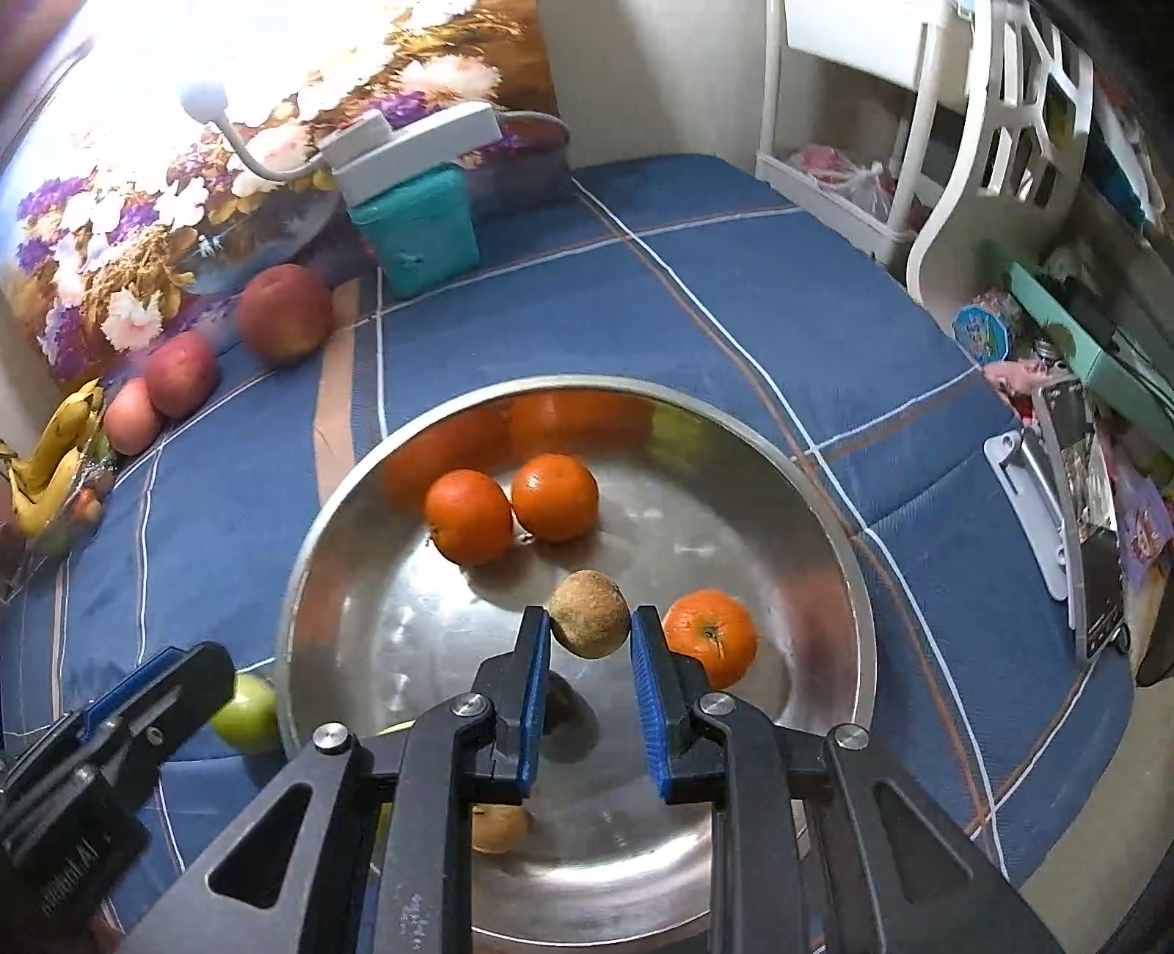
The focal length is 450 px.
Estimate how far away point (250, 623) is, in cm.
18.8
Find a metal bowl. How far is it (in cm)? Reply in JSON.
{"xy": [389, 630], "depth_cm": 18.4}
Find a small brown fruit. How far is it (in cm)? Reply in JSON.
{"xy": [588, 610], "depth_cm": 11.9}
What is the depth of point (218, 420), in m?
0.261
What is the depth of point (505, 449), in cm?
20.5
